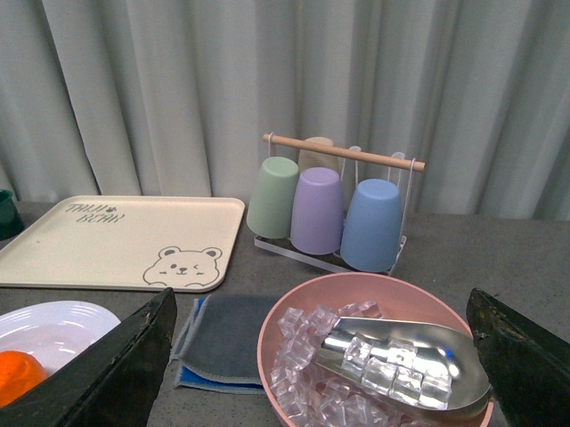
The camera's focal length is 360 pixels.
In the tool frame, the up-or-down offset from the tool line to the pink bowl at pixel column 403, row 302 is 201 millimeters down.
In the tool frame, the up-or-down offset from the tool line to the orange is 234 millimeters down.
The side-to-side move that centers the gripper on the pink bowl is 119 millimeters right.
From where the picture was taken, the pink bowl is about 383 millimeters away.
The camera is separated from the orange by 344 millimeters.
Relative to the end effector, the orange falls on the left.
